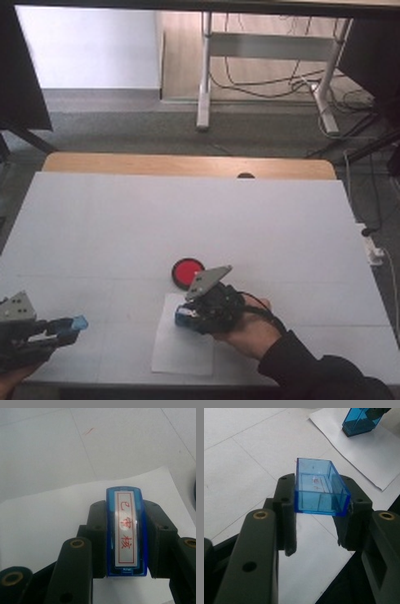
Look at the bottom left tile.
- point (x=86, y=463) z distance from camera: 165 millimeters
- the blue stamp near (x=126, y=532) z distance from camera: 82 millimeters
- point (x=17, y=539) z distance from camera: 142 millimeters
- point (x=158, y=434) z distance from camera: 173 millimeters
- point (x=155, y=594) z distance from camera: 121 millimeters
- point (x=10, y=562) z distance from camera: 135 millimeters
